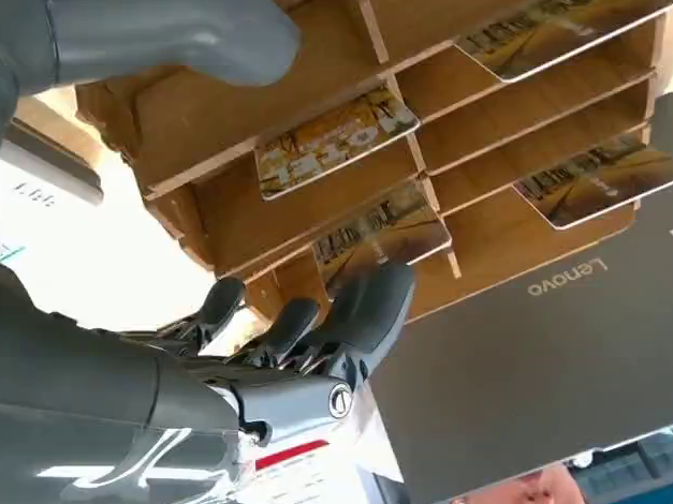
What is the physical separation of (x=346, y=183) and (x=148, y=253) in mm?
227

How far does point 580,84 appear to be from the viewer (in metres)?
0.202

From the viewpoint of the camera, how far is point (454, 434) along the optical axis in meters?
0.344

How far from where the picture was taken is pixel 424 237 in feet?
0.619

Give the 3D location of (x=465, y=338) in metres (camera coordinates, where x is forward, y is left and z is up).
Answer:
(0.379, -0.102, -0.069)

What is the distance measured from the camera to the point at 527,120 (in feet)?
0.660

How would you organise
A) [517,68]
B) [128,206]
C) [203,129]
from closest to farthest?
[517,68] < [203,129] < [128,206]

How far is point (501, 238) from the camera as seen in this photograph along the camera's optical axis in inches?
10.38

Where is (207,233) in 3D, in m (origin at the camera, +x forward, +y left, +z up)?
(0.224, 0.063, 0.009)

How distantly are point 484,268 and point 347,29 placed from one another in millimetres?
146

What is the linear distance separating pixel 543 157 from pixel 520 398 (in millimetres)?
198

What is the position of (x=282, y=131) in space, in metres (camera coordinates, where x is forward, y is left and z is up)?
(0.173, 0.020, 0.045)

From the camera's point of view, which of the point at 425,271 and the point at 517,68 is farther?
the point at 425,271

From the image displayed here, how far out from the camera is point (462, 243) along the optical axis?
26.9cm

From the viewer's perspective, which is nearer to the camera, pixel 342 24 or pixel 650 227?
pixel 342 24

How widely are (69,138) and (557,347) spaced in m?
0.353

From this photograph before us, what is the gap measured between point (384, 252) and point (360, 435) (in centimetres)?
54.3

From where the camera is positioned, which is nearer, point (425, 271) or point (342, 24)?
point (342, 24)

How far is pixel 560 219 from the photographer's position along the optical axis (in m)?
0.194

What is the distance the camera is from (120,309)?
44.0cm

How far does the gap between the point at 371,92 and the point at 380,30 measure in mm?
24

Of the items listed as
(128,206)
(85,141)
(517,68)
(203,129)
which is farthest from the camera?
(128,206)

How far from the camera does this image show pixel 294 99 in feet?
0.566
